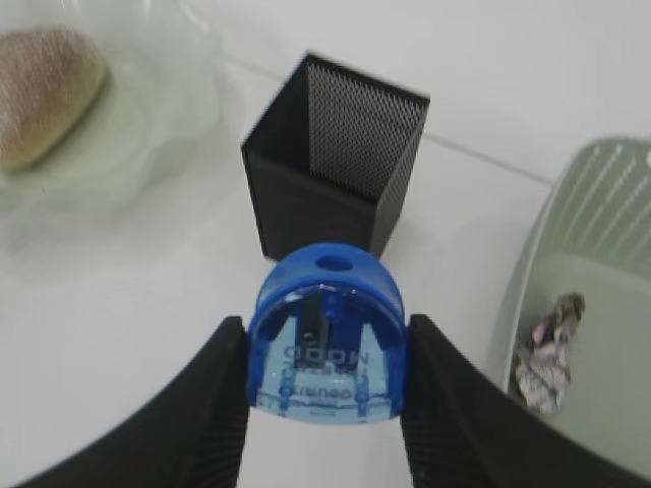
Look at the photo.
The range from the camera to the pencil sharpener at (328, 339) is 4.3 inches.
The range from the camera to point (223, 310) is 12.3 inches.
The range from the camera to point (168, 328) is 12.1 inches.
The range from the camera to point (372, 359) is 4.3 inches.
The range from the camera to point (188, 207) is 13.9 inches.
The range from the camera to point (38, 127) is 13.1 inches.
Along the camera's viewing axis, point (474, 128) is 15.3 inches out.
